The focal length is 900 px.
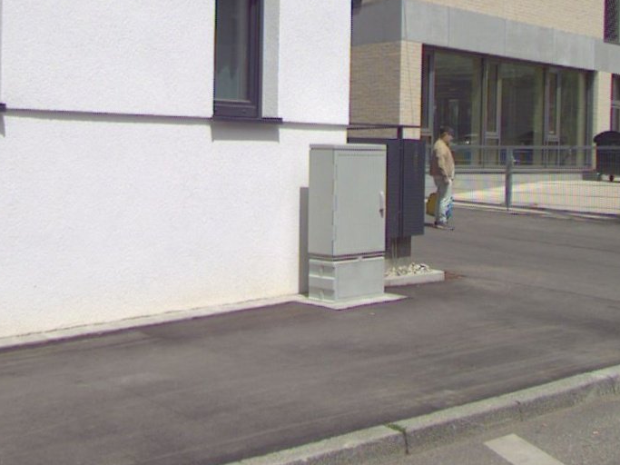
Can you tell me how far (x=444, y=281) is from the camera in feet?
32.3

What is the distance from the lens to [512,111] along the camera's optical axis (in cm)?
3093

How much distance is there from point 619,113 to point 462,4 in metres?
10.3

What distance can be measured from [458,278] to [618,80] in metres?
21.5

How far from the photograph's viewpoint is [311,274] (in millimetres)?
8544

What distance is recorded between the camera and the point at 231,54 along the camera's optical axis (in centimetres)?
819

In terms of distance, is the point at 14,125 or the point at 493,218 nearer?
the point at 14,125

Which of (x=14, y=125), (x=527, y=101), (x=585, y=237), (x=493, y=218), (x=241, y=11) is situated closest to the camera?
(x=14, y=125)

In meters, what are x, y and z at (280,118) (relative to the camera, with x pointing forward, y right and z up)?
(8.13, -0.29, 0.99)

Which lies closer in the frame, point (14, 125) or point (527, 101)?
point (14, 125)

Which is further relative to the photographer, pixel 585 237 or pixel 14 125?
pixel 585 237

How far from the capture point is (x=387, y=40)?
21476 mm

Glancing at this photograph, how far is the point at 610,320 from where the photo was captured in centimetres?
829

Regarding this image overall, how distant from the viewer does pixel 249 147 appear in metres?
7.99

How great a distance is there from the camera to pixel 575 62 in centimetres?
2785

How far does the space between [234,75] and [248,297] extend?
78.7 inches

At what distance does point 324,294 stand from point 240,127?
1661 mm

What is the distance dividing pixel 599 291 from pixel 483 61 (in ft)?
51.3

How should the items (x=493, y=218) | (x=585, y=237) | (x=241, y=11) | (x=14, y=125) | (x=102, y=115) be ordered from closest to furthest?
1. (x=14, y=125)
2. (x=102, y=115)
3. (x=241, y=11)
4. (x=585, y=237)
5. (x=493, y=218)

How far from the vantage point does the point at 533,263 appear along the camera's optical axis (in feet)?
38.4

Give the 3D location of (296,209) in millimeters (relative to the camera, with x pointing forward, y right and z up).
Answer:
(8518, -151, 213)

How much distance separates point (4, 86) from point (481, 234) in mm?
9712

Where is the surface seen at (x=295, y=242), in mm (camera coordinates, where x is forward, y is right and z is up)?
(8557, -158, -78)
